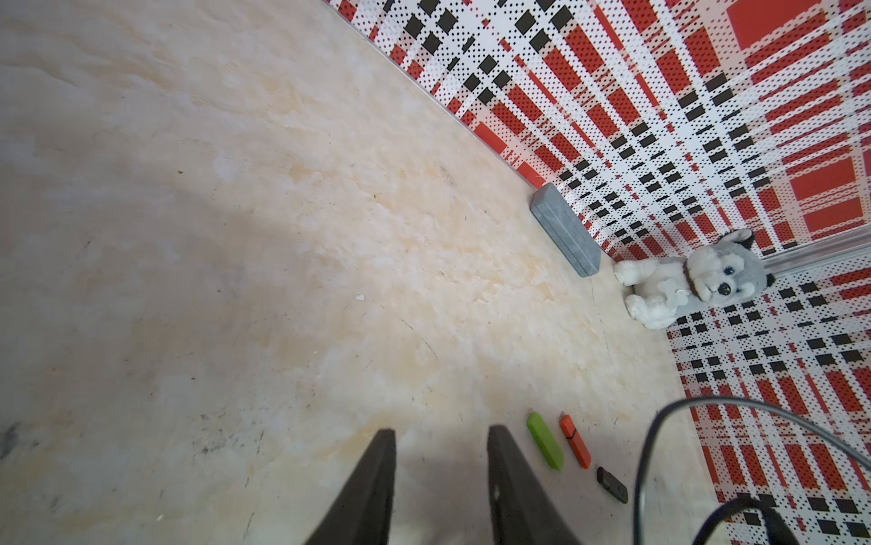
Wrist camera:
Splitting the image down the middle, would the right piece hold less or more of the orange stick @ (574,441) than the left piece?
More
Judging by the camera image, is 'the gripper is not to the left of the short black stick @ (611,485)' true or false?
False
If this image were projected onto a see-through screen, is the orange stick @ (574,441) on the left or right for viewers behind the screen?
Left
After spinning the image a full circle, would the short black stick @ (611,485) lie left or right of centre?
Right
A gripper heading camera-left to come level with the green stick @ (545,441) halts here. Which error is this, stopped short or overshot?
Overshot
